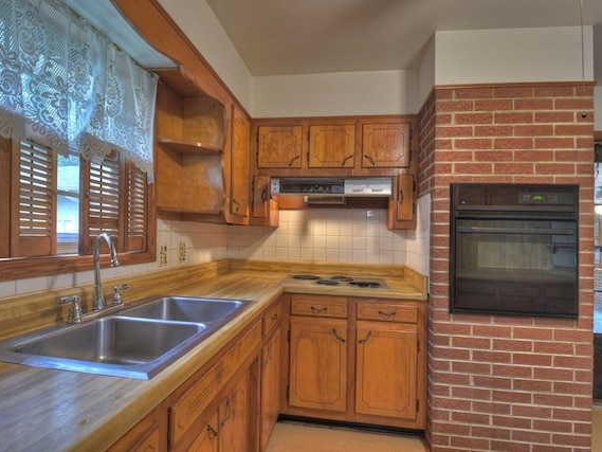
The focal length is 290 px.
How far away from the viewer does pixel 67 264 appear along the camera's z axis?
1.17 metres

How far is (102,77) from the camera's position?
3.81ft

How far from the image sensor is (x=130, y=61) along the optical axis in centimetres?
134

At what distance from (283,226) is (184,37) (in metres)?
1.56

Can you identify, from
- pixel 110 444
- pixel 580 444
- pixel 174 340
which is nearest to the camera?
pixel 110 444

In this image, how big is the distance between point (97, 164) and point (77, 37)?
0.51 m

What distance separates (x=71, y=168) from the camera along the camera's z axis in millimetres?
1256

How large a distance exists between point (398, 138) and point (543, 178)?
919 mm

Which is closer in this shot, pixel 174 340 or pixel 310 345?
pixel 174 340

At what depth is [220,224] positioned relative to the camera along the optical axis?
2541mm

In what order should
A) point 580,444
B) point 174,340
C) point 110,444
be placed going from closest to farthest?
1. point 110,444
2. point 174,340
3. point 580,444

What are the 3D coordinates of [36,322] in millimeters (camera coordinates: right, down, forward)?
(-932, 339, 1040)

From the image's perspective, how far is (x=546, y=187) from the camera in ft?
5.45

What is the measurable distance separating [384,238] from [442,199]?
2.58ft

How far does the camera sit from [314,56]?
209 centimetres

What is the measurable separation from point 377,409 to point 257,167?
1.90 m

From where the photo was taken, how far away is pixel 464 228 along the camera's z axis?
1.71 metres

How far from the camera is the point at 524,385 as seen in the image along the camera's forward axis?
1665 mm

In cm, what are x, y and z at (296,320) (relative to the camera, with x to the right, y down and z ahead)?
(-3, 64, 199)

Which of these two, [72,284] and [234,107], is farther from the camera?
[234,107]

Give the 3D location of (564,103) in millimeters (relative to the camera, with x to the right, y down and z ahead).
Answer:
(1509, -703, 1676)

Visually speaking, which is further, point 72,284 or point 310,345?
point 310,345

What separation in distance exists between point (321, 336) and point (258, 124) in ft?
5.47
